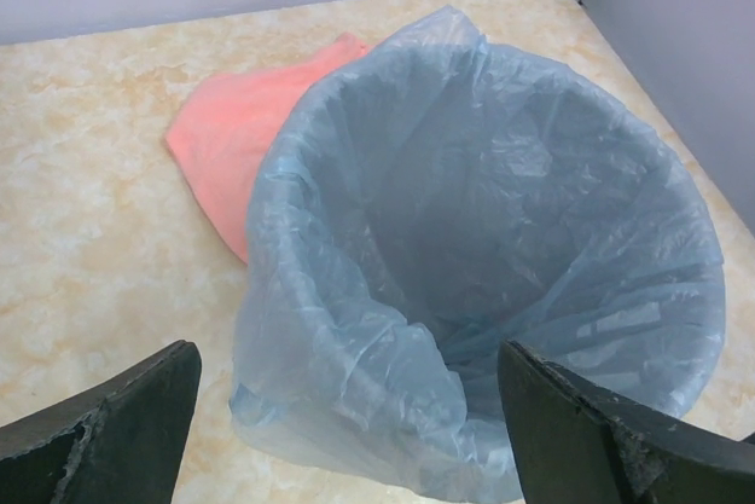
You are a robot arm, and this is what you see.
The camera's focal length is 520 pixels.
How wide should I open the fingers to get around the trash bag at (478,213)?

24.7 cm

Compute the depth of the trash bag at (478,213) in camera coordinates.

40.3 cm

